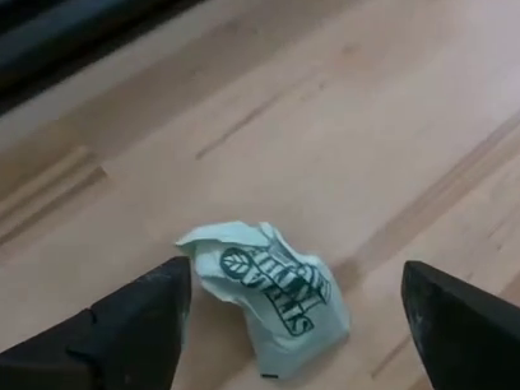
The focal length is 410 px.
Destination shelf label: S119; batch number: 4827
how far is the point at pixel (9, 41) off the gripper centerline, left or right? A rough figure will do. left: 7 centimeters
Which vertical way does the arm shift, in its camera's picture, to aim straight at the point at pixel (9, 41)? up
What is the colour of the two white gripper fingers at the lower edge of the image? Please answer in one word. Black
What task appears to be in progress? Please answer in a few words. Picking up a small wrapped packet.
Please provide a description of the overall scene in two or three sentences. A small, pale green wrapped packet with dark green lettering lies on a light wooden surface. Two black gripper fingers extend into view from the lower edge, one on each side of the packet. A dark object or edge crosses the upper left corner, and the image is somewhat blurry.
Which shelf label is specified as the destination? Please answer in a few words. Shelf label S119
